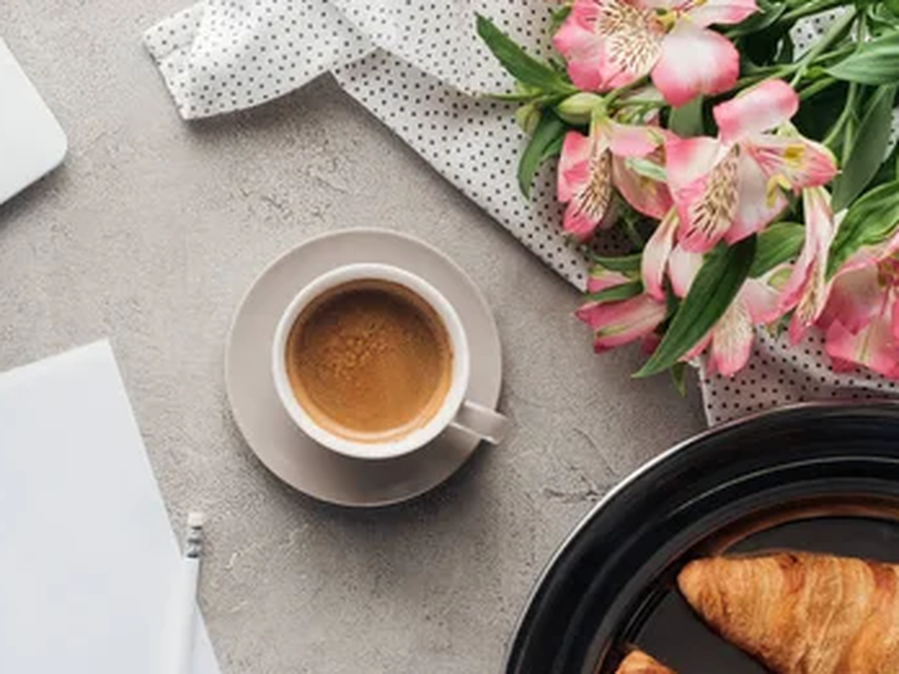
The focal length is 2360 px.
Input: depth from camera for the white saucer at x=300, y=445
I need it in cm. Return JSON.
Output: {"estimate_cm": 103.7}
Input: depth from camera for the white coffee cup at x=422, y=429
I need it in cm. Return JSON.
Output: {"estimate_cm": 100.5}
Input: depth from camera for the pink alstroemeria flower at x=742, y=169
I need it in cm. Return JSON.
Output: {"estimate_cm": 85.1}
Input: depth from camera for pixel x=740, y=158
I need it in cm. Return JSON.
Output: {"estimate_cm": 85.1}
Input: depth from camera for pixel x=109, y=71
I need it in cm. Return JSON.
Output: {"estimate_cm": 104.8}
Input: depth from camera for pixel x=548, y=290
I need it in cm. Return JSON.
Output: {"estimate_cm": 104.8}
